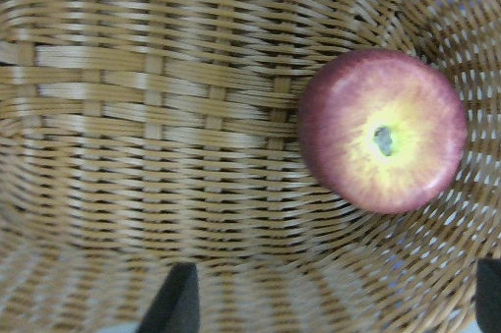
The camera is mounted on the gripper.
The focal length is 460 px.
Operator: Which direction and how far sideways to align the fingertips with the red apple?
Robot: right 2.3 cm
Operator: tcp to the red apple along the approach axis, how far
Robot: about 4.2 cm
